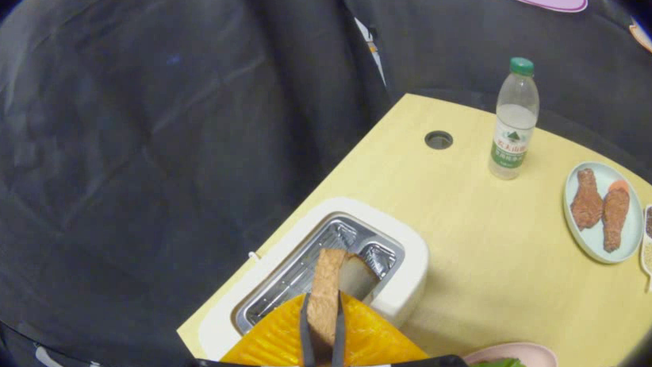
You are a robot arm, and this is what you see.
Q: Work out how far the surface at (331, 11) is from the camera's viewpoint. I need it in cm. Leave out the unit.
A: 46.8
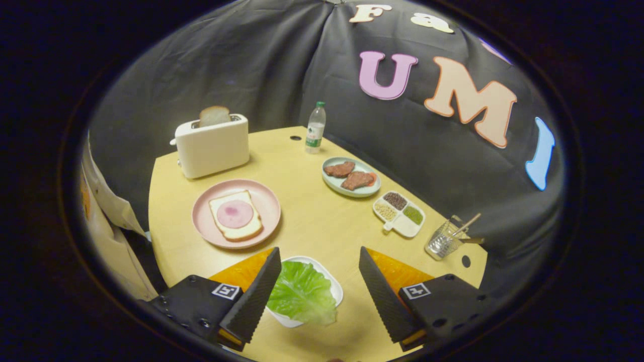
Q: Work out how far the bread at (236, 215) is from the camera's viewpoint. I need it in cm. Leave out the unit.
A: 30.1
